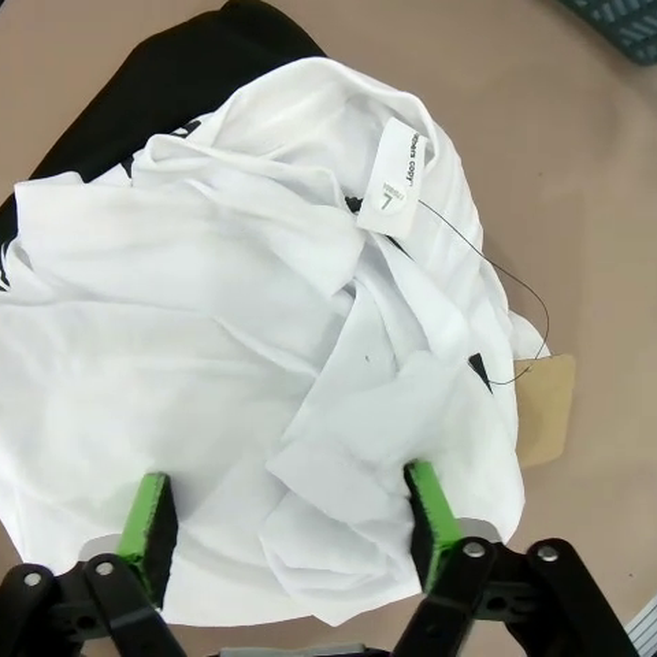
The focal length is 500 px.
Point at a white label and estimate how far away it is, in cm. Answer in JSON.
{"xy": [390, 199], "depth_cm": 13.1}
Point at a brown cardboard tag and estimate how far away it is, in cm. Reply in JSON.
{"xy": [546, 389], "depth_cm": 17.6}
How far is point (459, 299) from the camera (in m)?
0.151
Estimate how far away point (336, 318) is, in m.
0.131
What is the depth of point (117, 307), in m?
0.120
